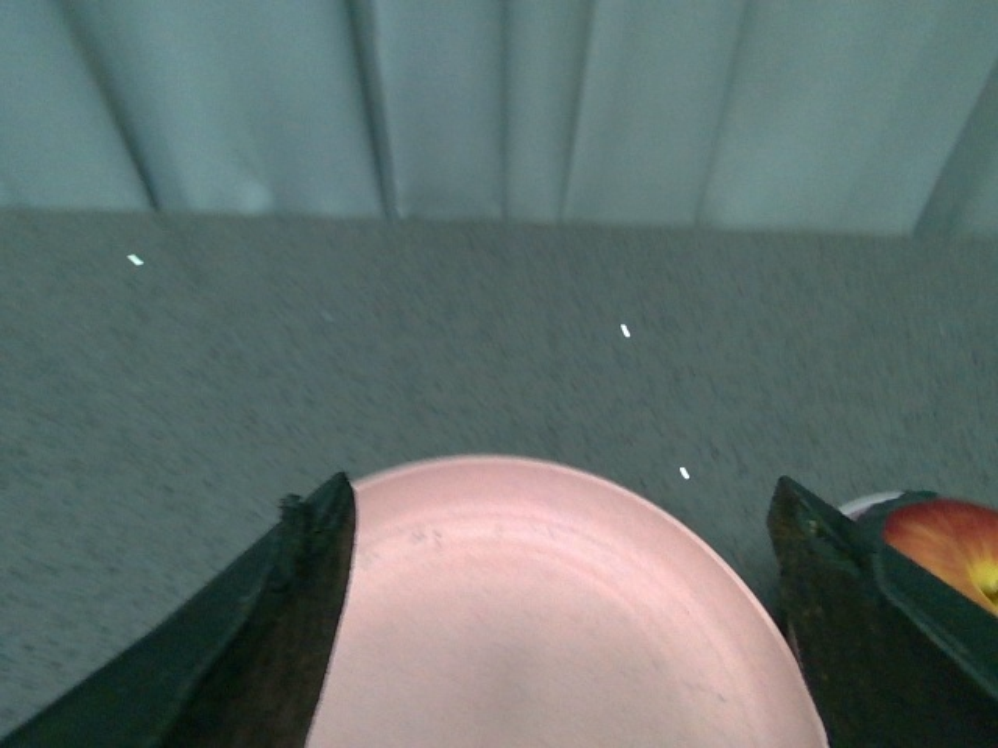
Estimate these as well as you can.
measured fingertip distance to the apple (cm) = 17
